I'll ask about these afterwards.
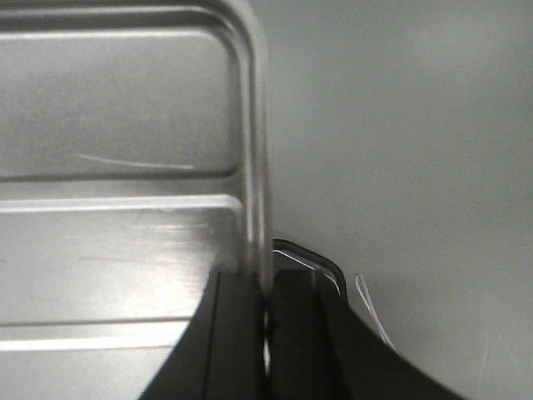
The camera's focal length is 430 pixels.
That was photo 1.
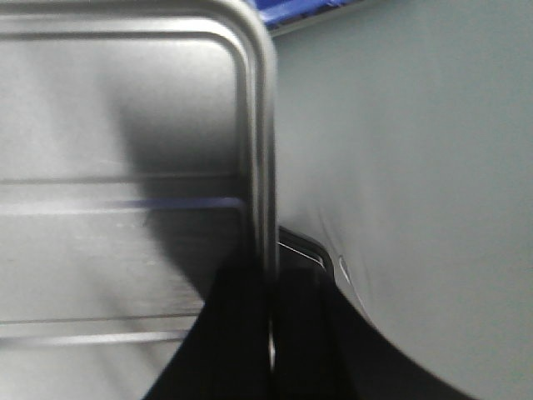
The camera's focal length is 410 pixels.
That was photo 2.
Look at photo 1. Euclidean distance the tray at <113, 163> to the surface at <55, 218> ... 3.2 centimeters.
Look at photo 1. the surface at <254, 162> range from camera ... 12.9 centimeters.
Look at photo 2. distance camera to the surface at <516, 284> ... 88.1 centimeters.
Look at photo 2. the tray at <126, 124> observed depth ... 11.0 centimeters.
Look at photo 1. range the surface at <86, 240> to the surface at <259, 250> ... 8.7 centimeters.
